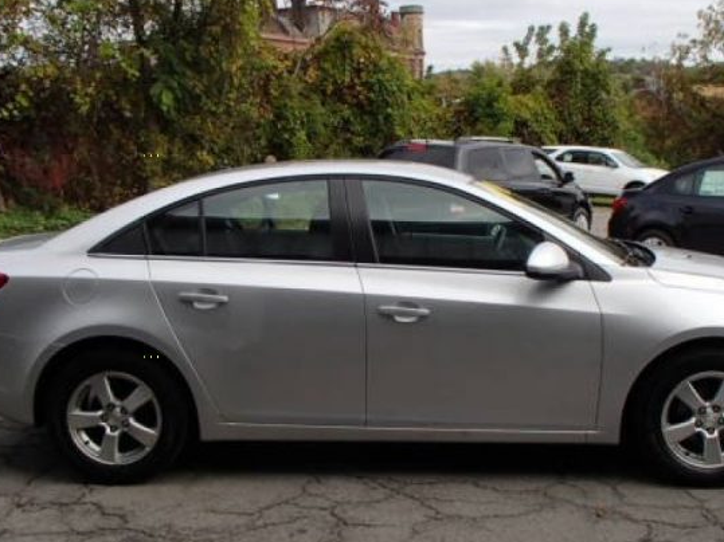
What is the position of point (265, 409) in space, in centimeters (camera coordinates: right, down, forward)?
(-45, 65, 459)

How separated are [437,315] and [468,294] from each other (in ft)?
0.57

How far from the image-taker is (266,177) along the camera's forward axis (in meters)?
4.77

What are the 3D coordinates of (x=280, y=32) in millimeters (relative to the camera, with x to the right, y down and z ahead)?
(-1712, -5007, 20710)

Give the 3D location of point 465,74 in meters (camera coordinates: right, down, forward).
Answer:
(3.14, -5.96, 29.55)

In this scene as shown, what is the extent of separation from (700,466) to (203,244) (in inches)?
101

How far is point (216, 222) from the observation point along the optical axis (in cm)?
474

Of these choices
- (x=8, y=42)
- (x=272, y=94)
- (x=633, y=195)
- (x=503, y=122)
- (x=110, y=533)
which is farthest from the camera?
(x=503, y=122)

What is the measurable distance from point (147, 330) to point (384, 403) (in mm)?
1143

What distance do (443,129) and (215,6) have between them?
12070 mm

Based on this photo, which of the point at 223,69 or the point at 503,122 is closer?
the point at 223,69

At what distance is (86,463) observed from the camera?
15.3 feet

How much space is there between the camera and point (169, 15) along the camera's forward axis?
48.8 ft

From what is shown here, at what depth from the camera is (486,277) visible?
452 centimetres

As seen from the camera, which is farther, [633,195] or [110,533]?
[633,195]

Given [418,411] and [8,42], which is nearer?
[418,411]

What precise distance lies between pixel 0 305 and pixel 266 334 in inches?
50.1

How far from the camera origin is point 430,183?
15.3 feet

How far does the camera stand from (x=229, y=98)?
15.9m

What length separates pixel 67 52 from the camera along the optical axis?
1467 cm

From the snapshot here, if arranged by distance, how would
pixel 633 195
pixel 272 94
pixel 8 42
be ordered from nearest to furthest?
pixel 633 195 → pixel 8 42 → pixel 272 94

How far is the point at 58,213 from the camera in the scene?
615 inches

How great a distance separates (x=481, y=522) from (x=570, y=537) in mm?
392
